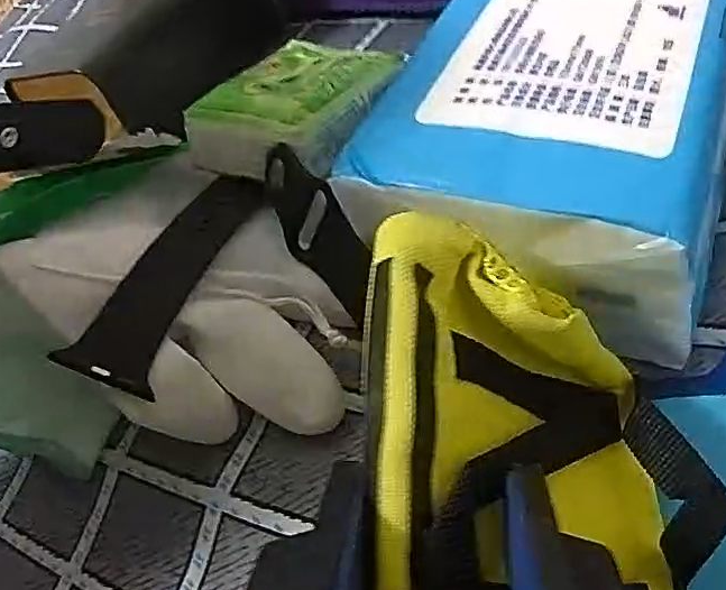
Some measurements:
How far does the camera sit from point (505, 166) (centimeters)? Reply in plain English.
The depth is 15.1 cm.
What's the distance to point (460, 206) from the camera position (centimeters)? Reply in plain English.
15.4 cm from the camera.
Estimate the distance between the camera and point (471, 484). Give it in centimeters. Reply in plain English.
Maybe 11.3 cm.
Estimate how far from the lens point (398, 52) is. Give it in centimeters. Reply in plain English.
Maybe 29.2 cm.
Give me the range from the camera to point (318, 103). Give it in centimeters. Reply in plain English.
It's roughly 22.4 cm from the lens.
